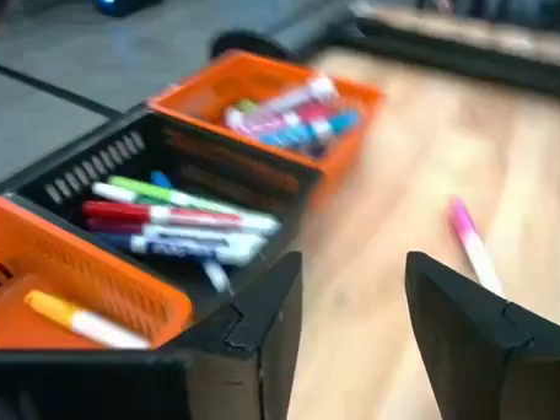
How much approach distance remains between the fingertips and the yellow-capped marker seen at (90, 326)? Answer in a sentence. Projected onto the approach axis, the distance from the fingertips to the yellow-capped marker seen at (90, 326) comes to 81 millimetres.
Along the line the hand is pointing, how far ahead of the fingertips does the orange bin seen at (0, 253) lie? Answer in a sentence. Measured along the approach axis, the fingertips are short of the orange bin seen at (0, 253) by 109 millimetres.
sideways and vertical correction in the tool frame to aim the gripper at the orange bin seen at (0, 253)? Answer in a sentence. To center the orange bin seen at (0, 253) on the tool axis, the gripper moves 198 millimetres to the left and 51 millimetres down.
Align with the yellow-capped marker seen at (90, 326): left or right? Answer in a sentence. The side of the gripper that the yellow-capped marker seen at (90, 326) is on is the left.
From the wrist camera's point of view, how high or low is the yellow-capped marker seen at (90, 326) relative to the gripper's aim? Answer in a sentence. In the wrist view, the vertical jog that puts the tool tip in line with the yellow-capped marker seen at (90, 326) is 81 millimetres down.
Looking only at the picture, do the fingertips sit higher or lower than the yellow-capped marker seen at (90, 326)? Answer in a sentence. The fingertips are higher in the picture.
